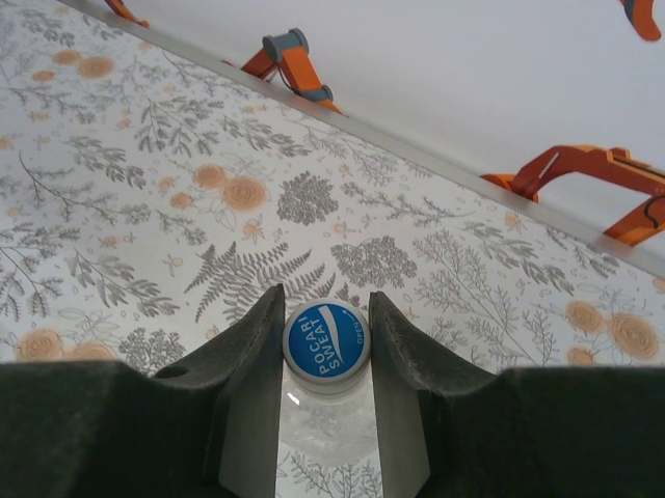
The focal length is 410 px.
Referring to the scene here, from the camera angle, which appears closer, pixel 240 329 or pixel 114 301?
pixel 240 329

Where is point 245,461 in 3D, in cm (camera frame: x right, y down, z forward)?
(-1.7, 4.1, 7.7)

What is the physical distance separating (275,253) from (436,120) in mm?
222

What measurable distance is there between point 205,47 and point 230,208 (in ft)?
0.903

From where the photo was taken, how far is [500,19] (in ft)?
1.068

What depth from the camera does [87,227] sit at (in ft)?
1.177

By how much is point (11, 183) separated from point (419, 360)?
0.443 meters

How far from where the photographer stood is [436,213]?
392 mm

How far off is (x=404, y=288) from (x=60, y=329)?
0.273 m

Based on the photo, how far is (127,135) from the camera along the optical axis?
420 mm

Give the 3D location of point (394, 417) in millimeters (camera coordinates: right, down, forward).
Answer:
(13, 38, 91)

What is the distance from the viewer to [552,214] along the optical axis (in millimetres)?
416

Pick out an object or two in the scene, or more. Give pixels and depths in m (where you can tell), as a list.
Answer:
- blue cap (325,339): 0.126 m
- clear bottle (322,415)

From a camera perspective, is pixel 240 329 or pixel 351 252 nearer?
pixel 240 329

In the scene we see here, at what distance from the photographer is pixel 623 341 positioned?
33.5 cm

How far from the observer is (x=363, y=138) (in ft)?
1.451

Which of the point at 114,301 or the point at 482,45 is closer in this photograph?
the point at 114,301

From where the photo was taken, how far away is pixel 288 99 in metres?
0.482
